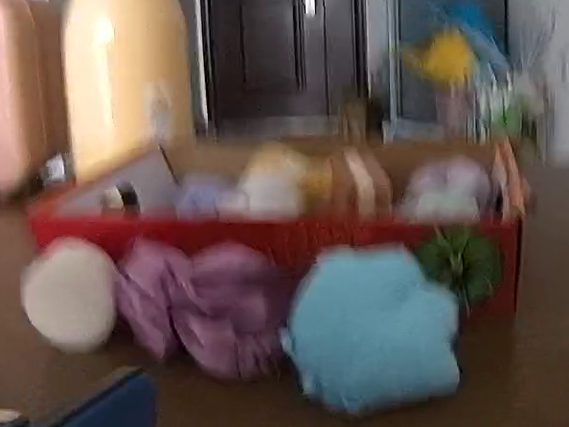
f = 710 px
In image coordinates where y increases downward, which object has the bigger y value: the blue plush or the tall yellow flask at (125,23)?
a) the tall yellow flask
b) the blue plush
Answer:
b)
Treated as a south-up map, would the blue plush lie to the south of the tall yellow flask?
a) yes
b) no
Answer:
b)
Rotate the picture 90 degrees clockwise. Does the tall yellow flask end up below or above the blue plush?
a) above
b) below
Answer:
a)
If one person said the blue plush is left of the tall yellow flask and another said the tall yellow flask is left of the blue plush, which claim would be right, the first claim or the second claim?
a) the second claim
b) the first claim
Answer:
a)
